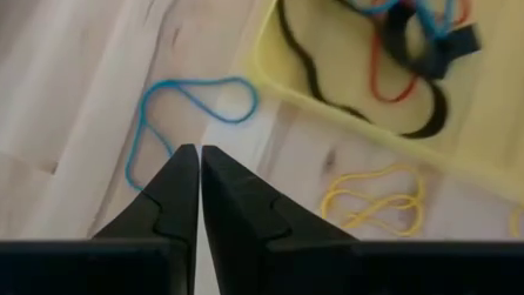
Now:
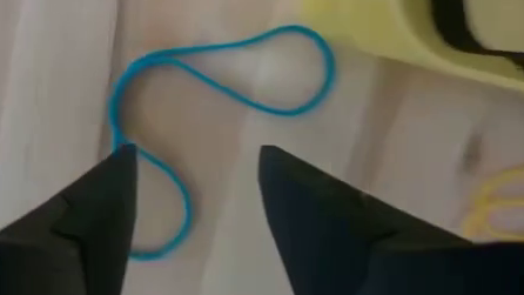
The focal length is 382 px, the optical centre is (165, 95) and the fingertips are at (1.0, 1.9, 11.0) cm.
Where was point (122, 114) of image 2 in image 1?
[146, 110]
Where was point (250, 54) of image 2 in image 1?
[215, 89]
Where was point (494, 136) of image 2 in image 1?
[341, 153]
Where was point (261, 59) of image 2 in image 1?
[220, 92]
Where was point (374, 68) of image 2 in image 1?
[278, 105]
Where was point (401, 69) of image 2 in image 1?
[293, 108]
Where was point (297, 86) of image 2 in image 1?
[237, 109]
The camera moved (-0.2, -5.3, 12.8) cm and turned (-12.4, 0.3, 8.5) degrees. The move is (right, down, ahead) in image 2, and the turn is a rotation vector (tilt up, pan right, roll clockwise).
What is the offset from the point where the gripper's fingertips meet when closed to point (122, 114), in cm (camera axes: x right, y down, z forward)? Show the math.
In image 1: (146, 110)
Lens distortion: small
Corrected for the turn = (146, 110) rotated by (12.4, -0.3, -8.5) degrees = (140, 30)
Parallax in y = 30 − 114 = -84 px
Pixels from centre = 30 − 95 = -65 px
Depth = (focal length × move down − pixels from centre × move ahead) / parallax = (382 × (-5.3) − (-65) × 12.8) / (-84) = (-2024.6 − (-832)) / (-84) = -1192.6 / (-84) = 14.2 cm
Right of the camera = (x − centre x) × depth / focal length = (122 − 165) × 14.2 / 382 = -1.6 cm
Down from the camera = (y − centre y) × depth / focal length = (114 − 95) × 14.2 / 382 = 0.7 cm
From the fingertips = (right, down, depth) − fingertips = (-1.6, 0.7, 14.2) − (1.0, 1.9, 11.0) = (-2.6, -1.2, 3.2) cm
Would the fingertips close on that exact spot? no
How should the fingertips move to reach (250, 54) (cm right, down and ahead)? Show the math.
In image 1: (215, 89)
Lens distortion: small
Corrected for the turn = (215, 89) rotated by (12.4, -0.3, -8.5) degrees = (207, -2)
Parallax in y = -2 − 54 = -56 px
Pixels from centre = -2 − 95 = -97 px
Depth = (focal length × move down − pixels from centre × move ahead) / parallax = (382 × (-5.3) − (-97) × 12.8) / (-56) = (-2024.6 − (-1241.6)) / (-56) = -783 / (-56) = 14.0 cm
Right of the camera = (x − centre x) × depth / focal length = (250 − 165) × 14.0 / 382 = 3.1 cm
Down from the camera = (y − centre y) × depth / focal length = (54 − 95) × 14.0 / 382 = -1.5 cm
From the fingertips = (right, down, depth) − fingertips = (3.1, -1.5, 14.0) − (1.0, 1.9, 11.0) = (2.1, -3.4, 3.0) cm
Would the fingertips close on that exact spot? no
